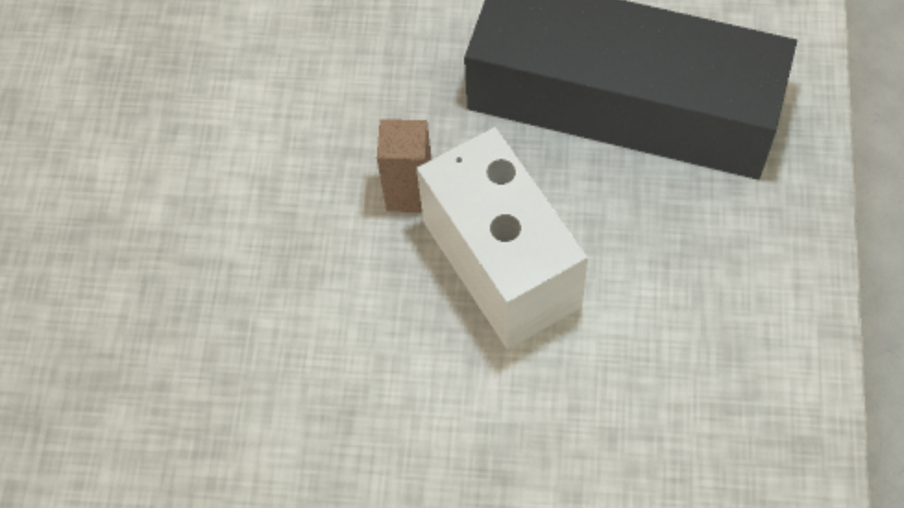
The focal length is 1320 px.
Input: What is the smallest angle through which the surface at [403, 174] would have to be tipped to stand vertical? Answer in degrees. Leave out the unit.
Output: 0
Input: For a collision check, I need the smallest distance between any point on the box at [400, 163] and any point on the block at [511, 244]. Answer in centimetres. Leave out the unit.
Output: 0.4
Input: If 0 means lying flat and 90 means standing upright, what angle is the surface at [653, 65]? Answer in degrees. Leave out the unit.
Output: 0
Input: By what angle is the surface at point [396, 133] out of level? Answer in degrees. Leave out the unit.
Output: 0
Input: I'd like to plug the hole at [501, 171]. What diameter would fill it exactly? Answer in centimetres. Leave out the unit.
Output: 1.9
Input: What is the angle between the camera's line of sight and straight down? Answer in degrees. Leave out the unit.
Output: 26
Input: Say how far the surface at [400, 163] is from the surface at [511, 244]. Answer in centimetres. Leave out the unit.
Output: 9.8
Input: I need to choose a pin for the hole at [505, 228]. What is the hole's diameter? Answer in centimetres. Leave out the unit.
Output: 2.0
